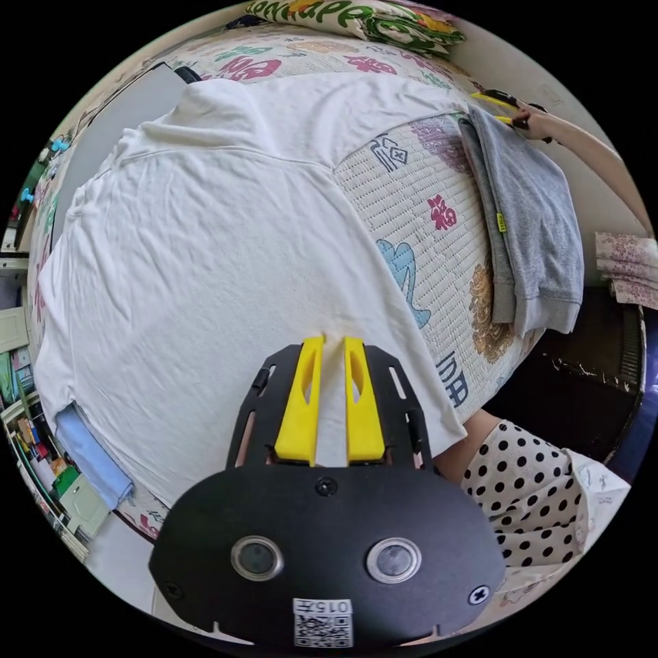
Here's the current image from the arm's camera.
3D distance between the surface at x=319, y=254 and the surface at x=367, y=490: 14.9 centimeters
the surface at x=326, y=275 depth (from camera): 14.9 centimeters
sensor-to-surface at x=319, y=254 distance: 14.5 centimeters
